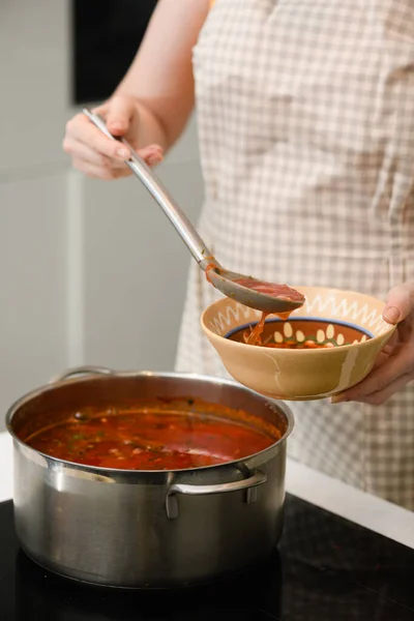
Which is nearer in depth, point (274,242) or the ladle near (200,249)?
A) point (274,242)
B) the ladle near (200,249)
B
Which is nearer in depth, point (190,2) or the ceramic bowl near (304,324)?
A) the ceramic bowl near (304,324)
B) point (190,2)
A
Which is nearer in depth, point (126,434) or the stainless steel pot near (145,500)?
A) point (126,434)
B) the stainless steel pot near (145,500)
B
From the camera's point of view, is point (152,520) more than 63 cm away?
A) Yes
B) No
A
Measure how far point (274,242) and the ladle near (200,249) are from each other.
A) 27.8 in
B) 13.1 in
B
